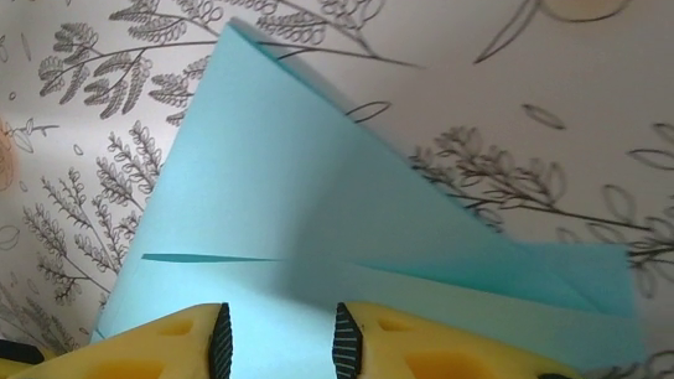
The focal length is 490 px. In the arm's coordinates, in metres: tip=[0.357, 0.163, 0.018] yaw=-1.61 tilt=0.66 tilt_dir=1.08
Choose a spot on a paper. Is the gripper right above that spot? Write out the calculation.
Paper: pixel (290, 190)
Going straight down, the gripper lands at: (308, 307)
Error right in the picture: about -0.003 m
Error up in the picture: about 0.024 m
Picture right, in the arm's axes = (cos(yaw), sin(yaw)) = (cos(-1.61), sin(-1.61)) = (-0.039, -0.999)
Picture up, in the arm's axes = (-sin(yaw), cos(yaw)) = (0.999, -0.039)
Move = error right * picture right + error up * picture up = -0.003 * (-0.039, -0.999) + 0.024 * (0.999, -0.039) = (0.024, 0.002) m
Target = tip + move = (0.357, 0.163) + (0.024, 0.002) = (0.381, 0.165) m
Length of the move = sqrt(0.024^2 + 0.002^2) = 0.024 m
Lined up (within 0.02 m)? 0.024 >= 0.02, so no
